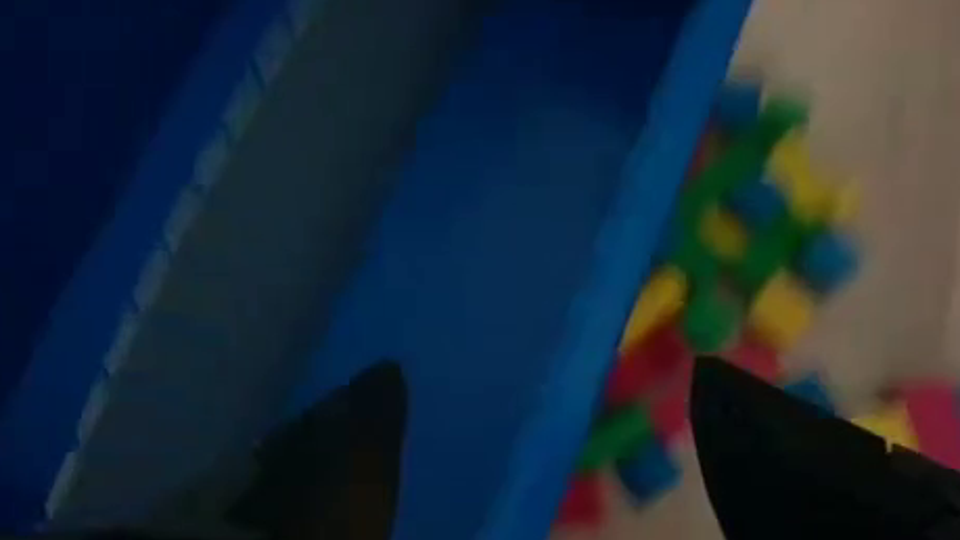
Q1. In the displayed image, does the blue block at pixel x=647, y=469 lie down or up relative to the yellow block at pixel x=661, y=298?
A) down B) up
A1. A)

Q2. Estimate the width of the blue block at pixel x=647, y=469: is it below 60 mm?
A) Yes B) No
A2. A)

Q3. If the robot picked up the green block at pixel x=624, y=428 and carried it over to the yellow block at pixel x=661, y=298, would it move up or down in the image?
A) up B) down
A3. A)

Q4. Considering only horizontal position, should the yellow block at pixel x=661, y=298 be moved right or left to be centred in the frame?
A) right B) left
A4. B)

